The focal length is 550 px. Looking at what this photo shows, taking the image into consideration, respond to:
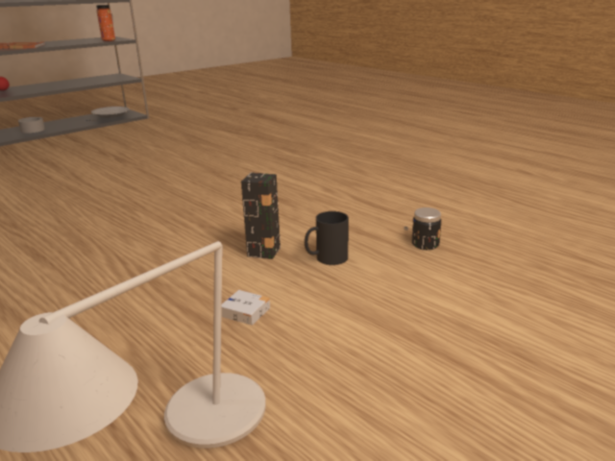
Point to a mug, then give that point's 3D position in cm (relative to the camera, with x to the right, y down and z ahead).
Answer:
[330,238], at (5.5, 2.0, 133.3)

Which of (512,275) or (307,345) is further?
(512,275)

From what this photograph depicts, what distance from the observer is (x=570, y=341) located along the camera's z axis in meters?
1.052

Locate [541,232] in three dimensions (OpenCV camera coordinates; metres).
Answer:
(0.652, 0.007, 1.495)

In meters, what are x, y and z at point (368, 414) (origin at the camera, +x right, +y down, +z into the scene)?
(0.101, 0.303, 0.901)

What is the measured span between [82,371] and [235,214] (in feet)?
3.730

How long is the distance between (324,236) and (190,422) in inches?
22.99

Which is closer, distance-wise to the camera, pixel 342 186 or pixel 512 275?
pixel 512 275

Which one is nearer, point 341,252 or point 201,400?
point 201,400

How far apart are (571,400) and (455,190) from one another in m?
0.989

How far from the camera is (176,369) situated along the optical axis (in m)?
1.026

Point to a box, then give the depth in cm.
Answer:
(245,307), 115.5 cm

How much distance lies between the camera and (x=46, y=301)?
49.53 inches

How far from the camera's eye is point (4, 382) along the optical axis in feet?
1.764

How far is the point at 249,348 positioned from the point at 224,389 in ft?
0.458

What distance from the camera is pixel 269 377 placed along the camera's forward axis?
99.3cm

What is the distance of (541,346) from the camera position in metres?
1.043

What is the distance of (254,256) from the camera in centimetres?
141.2

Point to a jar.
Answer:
(427,229)

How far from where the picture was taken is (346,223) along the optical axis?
133.4 centimetres
